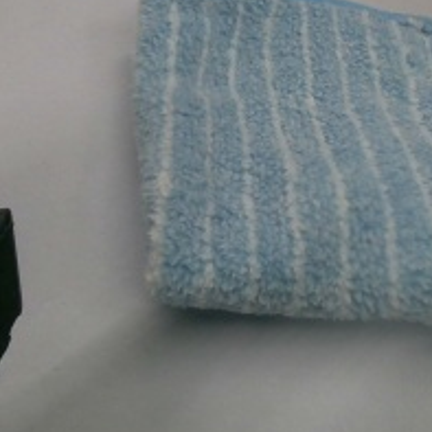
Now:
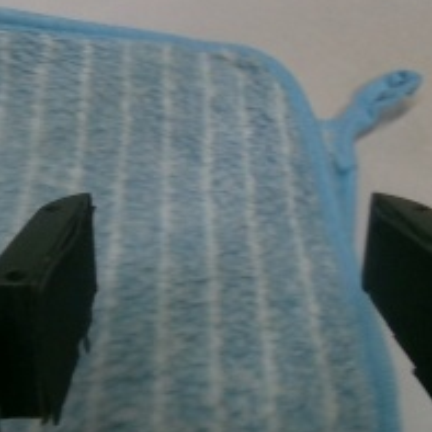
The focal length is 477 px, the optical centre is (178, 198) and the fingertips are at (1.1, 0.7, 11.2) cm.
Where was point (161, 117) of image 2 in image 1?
[369, 65]
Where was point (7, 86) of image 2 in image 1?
[240, 33]
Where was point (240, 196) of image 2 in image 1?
out of view
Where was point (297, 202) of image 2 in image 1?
out of view
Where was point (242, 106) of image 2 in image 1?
out of view
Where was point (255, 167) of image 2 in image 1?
out of view
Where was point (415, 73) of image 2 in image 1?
out of view
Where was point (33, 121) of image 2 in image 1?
[264, 62]
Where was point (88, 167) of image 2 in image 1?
[319, 98]
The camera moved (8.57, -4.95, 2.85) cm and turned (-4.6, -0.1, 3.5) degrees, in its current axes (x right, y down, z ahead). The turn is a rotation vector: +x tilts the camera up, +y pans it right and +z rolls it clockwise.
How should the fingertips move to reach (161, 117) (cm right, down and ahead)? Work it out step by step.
Match in image 1: (369, 65)
Lens distortion: small
Without the rotation = (369, 65) rotated by (4.6, 0.1, -3.5) degrees = (365, 11)
Disparity in x = 365 - 161 = 204 px
Pixels from centre = 365 - 178 = 187 px
Depth = (focal length * move right - pixels from centre * move ahead) / disparity = (477 * 8.57 - 187 * 2.85) / 204 = (4087.89 - 532.95) / 204 = 3554.94 / 204 = 17.4 cm
Right of the camera = (x - centre x) * depth / focal length = (161 - 178) * 17.4 / 477 = -0.6 cm
Down from the camera = (y - centre y) * depth / focal length = (117 - 198) * 17.4 / 477 = -3.0 cm
Offset = (right, down, depth) - fingertips = (-0.6, -3.0, 17.4) - (1.1, 0.7, 11.2) = (-1.7, -3.7, 6.2) cm
Between the fingers? no
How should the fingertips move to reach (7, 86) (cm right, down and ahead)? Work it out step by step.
Match in image 1: (240, 33)
Lens distortion: small
Without the rotation = (240, 33) rotated by (4.6, 0.1, -3.5) degrees = (231, -15)
Disparity in x = 231 - 7 = 224 px
Pixels from centre = 231 - 178 = 53 px
Depth = (focal length * move right - pixels from centre * move ahead) / disparity = (477 * 8.57 - 53 * 2.85) / 224 = (4087.89 - 151.05) / 224 = 3936.84 / 224 = 17.6 cm
Right of the camera = (x - centre x) * depth / focal length = (7 - 178) * 17.6 / 477 = -6.3 cm
Down from the camera = (y - centre y) * depth / focal length = (86 - 198) * 17.6 / 477 = -4.1 cm
Offset = (right, down, depth) - fingertips = (-6.3, -4.1, 17.6) - (1.1, 0.7, 11.2) = (-7.4, -4.8, 6.4) cm
Between the fingers? no
